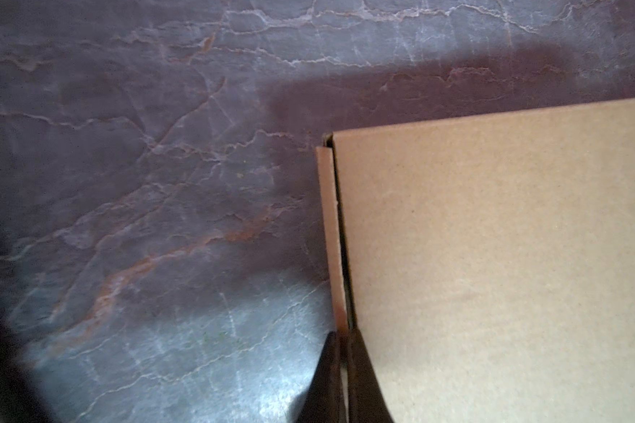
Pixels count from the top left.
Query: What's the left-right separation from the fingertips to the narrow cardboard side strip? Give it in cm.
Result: Looks like 0.4 cm to the left.
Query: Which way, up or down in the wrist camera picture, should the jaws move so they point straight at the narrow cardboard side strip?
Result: That's a move up.
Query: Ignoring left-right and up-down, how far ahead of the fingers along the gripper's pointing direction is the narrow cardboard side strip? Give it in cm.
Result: The narrow cardboard side strip: 2.5 cm.
